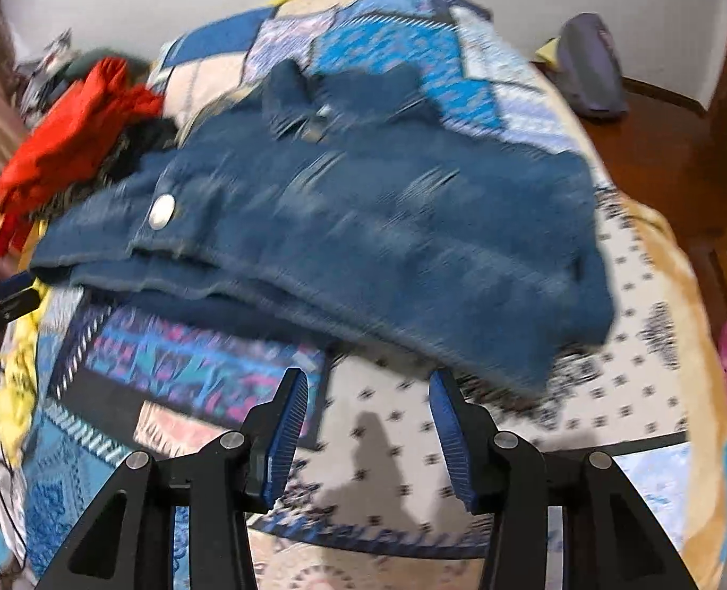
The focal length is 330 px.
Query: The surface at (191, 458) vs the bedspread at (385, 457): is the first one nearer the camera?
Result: Yes
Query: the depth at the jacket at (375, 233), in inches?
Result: 6.4 in
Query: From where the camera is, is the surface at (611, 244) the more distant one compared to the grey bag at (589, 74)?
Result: No
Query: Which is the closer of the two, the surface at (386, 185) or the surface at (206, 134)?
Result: The surface at (386, 185)
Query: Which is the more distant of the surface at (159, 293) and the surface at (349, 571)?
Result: The surface at (159, 293)
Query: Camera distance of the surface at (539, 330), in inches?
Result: 5.8 in
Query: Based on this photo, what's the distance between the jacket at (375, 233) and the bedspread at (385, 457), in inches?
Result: 4.5 in
